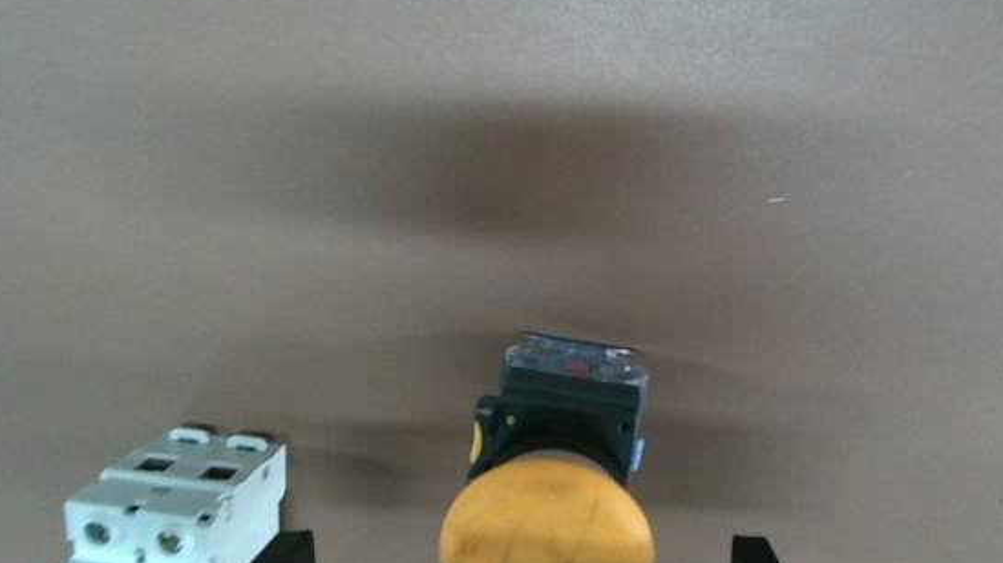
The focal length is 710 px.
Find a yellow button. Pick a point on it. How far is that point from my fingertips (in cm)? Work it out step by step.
Where the fingertips would meet: at (529, 554), depth: about 16.4 cm
Yellow button: at (545, 549), depth: about 12.4 cm
Forward = object depth - fingertip depth = 12.4 - 16.4 = -4.0 cm
Right of the fingertips: about 0.5 cm
Down from the fingertips: about -1.6 cm
Straight-line distance = sqrt(forward^2 + right^2 + down^2) = sqrt((-4.0)^2 + 0.5^2 + (-1.6)^2) = 4.3 cm
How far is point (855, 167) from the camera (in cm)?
17.9
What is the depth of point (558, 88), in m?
0.177
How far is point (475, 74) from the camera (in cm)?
17.7
